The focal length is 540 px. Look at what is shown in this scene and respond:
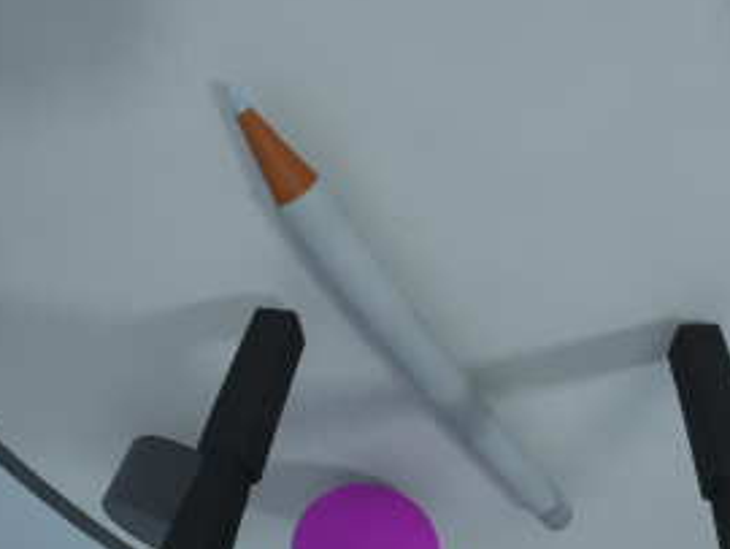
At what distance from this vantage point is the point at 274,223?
10.2cm

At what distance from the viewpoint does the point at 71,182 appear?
4.35 inches

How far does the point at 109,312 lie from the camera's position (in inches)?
5.37

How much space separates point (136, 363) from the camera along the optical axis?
0.149 metres

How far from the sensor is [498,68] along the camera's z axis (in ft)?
0.239

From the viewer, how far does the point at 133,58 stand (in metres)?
0.087

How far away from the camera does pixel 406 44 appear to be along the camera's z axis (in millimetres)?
74

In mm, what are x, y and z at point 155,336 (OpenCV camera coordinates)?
(-56, 17, 137)

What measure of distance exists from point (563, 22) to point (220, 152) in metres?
0.062

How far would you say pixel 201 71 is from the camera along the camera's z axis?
0.086 meters

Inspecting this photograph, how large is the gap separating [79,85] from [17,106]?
2.3 centimetres

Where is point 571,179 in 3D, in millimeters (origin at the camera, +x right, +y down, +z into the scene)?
(33, -15, 81)
